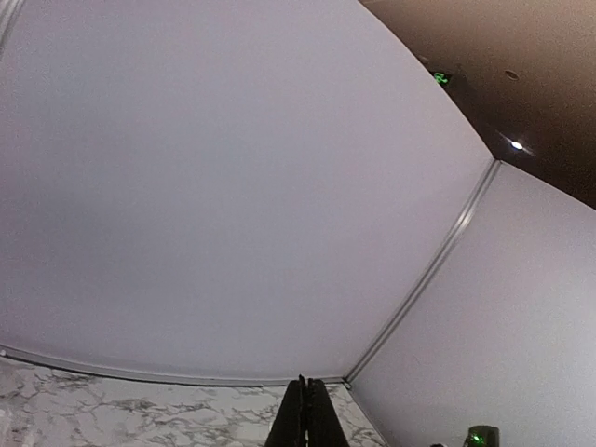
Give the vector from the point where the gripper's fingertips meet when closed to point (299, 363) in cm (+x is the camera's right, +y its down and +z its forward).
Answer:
(-1.5, 36.4, 82.9)

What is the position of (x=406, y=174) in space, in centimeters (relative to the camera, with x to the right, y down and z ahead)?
(25.6, -13.8, 74.8)

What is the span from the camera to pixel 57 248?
450mm

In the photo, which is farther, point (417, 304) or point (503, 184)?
point (417, 304)

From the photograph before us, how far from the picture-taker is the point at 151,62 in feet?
1.306

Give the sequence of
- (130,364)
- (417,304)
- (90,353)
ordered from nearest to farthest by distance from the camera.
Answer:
1. (90,353)
2. (130,364)
3. (417,304)

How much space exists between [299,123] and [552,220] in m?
0.764

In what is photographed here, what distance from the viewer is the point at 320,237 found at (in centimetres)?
71.6

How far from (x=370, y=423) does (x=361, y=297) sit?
444mm

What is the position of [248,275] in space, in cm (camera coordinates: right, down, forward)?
(-12.1, 9.8, 67.3)

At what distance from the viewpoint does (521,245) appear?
776mm

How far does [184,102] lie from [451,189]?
2.483 feet

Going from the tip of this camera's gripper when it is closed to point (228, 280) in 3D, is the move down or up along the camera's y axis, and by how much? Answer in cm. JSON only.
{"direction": "down", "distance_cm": 5.6}

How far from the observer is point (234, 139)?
1.715ft

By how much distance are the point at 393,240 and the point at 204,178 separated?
537 mm

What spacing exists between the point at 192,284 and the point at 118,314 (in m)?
0.178

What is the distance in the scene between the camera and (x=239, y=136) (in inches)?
20.65

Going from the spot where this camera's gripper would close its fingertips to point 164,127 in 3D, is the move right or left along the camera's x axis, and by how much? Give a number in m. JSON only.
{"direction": "left", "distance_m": 0.227}

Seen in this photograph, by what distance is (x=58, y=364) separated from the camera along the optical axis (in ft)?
1.687

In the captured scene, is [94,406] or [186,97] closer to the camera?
[186,97]

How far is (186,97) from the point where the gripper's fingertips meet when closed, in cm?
48.4

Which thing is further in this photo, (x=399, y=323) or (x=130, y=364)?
(x=399, y=323)

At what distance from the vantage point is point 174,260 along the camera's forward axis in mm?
577

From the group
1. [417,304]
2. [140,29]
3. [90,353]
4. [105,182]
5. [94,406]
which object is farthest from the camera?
[417,304]

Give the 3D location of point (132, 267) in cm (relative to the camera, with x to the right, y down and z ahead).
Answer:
(-32.9, 7.3, 54.1)

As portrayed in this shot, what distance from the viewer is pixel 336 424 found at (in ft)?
0.215

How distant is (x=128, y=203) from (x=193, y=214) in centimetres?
12.3
